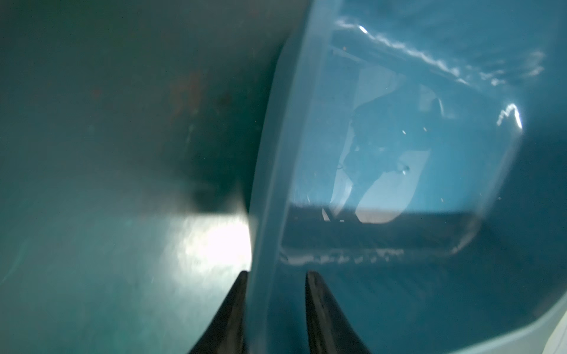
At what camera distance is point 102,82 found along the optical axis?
0.271 feet

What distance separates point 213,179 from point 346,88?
0.291 feet

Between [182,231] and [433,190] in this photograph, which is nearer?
[182,231]

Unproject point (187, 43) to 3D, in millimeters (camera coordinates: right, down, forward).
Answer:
(-41, -54, 87)

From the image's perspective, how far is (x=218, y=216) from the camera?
0.115 m

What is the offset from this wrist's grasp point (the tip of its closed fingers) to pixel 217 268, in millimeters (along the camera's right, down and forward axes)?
(-40, 6, 30)

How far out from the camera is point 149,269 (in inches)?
4.40

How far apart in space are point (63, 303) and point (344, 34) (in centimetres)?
19.6

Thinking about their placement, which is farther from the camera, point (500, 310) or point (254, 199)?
point (500, 310)

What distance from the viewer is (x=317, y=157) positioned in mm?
119

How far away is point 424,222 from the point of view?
0.166 m

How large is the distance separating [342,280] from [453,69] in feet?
0.488

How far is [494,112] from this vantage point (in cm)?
15.2

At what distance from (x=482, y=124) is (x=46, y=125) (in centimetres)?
26.2

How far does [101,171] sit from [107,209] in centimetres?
1.8

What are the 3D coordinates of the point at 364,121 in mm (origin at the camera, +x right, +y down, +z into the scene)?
(51, -29, 122)

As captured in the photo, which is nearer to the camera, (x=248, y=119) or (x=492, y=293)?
(x=248, y=119)

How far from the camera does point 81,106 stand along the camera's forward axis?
0.083 m

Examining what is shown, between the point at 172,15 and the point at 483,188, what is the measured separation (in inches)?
9.97

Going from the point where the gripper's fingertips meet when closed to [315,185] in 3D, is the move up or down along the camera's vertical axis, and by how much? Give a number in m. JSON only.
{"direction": "up", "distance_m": 0.043}

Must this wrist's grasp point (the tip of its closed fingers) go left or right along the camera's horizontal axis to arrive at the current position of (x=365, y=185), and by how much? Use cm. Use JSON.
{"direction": "right", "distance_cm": 5.8}

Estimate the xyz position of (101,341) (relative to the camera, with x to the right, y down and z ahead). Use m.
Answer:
(-0.105, 0.092, 0.115)

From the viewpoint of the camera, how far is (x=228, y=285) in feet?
0.431

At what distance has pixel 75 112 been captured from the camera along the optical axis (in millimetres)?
83

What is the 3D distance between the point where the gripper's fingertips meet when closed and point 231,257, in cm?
4.4

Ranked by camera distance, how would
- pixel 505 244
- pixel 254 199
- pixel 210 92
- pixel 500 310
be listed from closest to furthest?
pixel 210 92, pixel 254 199, pixel 500 310, pixel 505 244

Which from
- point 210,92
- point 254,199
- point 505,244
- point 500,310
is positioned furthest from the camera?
point 505,244
